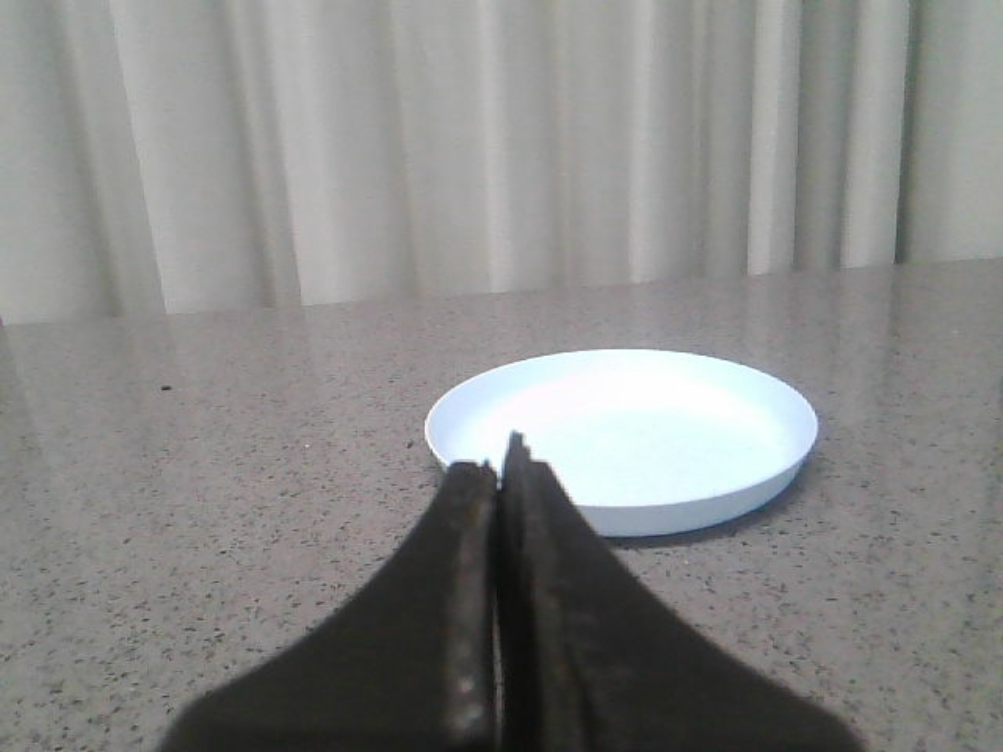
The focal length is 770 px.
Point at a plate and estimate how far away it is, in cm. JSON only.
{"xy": [627, 431], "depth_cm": 40.5}
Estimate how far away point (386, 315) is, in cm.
67.3
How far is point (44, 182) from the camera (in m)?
0.692
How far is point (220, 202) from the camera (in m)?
0.701
